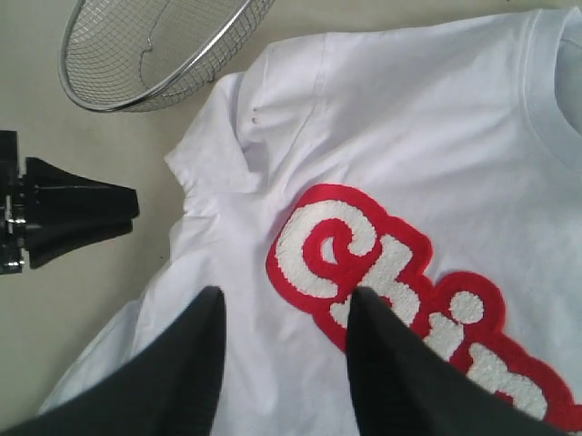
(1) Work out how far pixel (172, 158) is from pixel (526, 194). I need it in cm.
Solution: 23.2
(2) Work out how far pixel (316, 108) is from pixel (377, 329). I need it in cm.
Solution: 25.0
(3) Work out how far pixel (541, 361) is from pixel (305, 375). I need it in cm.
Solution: 12.9
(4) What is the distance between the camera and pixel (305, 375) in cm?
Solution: 27.5
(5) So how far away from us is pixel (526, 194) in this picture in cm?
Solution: 25.7
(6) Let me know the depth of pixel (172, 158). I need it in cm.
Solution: 32.5
